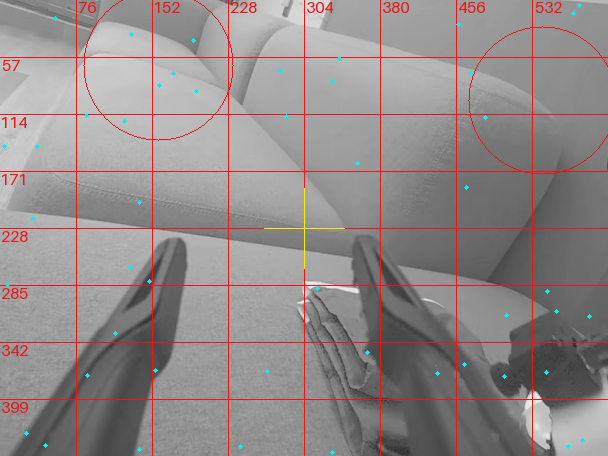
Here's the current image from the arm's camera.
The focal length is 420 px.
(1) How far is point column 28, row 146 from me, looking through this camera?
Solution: Approx. 1328 millimeters
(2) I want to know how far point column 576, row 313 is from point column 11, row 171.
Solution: Approx. 1406 millimeters
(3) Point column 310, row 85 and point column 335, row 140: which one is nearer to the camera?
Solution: Point column 335, row 140
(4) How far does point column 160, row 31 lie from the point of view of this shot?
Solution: Approx. 2390 millimeters
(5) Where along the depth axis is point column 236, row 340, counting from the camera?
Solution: Approx. 345 millimeters
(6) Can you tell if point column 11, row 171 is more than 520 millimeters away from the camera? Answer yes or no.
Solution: Yes
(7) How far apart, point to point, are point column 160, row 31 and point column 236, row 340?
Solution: Approx. 2548 millimeters
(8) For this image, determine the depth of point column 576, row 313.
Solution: Approx. 784 millimeters
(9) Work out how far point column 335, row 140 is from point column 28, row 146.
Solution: Approx. 1073 millimeters
